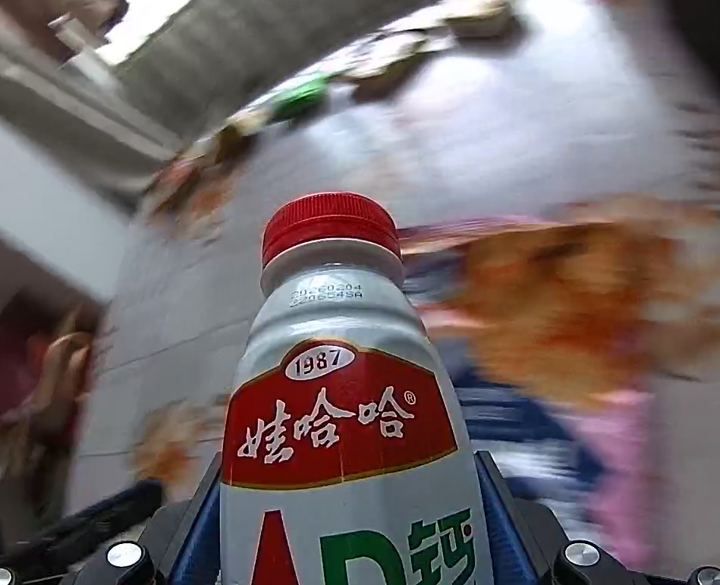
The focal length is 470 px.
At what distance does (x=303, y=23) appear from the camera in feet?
6.32

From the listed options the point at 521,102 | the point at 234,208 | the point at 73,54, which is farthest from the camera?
the point at 73,54

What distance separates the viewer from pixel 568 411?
0.19 m

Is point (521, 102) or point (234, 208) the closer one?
point (521, 102)

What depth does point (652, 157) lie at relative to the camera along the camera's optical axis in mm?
225

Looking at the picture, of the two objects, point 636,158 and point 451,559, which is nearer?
point 451,559

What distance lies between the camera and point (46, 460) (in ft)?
3.21

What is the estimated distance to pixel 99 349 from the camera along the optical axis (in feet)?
1.65

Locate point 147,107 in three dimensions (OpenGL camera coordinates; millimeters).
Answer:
(-1138, 1039, -2225)

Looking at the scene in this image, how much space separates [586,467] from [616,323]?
0.224 ft

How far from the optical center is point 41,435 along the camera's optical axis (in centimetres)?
97.5

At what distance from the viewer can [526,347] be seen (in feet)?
0.70

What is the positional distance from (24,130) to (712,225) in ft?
4.83

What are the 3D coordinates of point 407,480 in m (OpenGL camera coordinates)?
(0.009, -0.034, -0.079)

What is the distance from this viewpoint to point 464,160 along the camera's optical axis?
1.016 feet

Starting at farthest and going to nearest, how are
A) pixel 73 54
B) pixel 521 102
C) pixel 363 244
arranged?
pixel 73 54 → pixel 521 102 → pixel 363 244

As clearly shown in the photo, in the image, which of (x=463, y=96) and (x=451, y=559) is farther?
(x=463, y=96)

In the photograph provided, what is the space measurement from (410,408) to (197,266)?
0.40m

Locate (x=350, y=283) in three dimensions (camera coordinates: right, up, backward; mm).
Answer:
(-2, 2, -105)

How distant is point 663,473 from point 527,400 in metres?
0.07

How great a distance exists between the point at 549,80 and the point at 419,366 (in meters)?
0.30

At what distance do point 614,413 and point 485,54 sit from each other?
32.8 centimetres

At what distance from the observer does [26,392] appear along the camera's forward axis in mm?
1024
